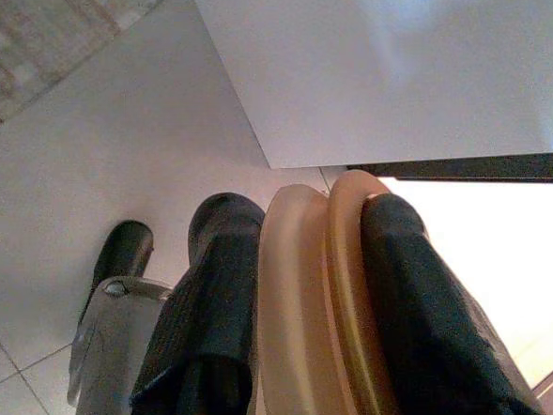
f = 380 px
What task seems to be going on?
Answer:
The gripper seems to be carrying or moving something it has grasped.
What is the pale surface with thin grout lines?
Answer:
a tiled floor
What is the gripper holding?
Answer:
tan, rounded-edged pieces
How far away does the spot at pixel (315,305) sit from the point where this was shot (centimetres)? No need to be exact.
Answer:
7
